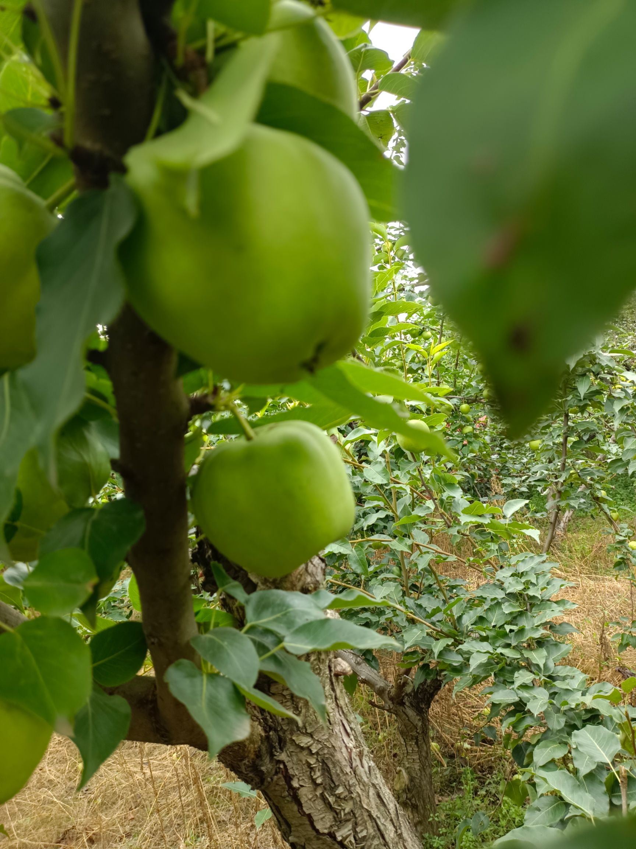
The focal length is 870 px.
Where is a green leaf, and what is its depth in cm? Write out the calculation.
Location: (214, 114)
Opposite edges: (141, 173), (276, 37)
Apparent size = √((276 − 141)² + (173 − 37)²) = 192 px
Actual size ≈ 5.7 cm
Distance from the camera = focal length × actual size ÷ apparent size = 870 × 5.7 ÷ 192 = 25.8 cm
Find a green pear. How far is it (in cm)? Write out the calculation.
Location: (252, 258)
Opposite edges: (140, 215), (366, 301)
Apparent size = √((366 − 140)² + (301 − 215)²) = 242 px
Actual size ≈ 7.9 cm
Distance from the camera = focal length × actual size ÷ apparent size = 870 × 7.9 ÷ 242 = 28.4 cm
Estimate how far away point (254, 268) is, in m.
0.28
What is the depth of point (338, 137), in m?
0.33
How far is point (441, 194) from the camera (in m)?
0.21
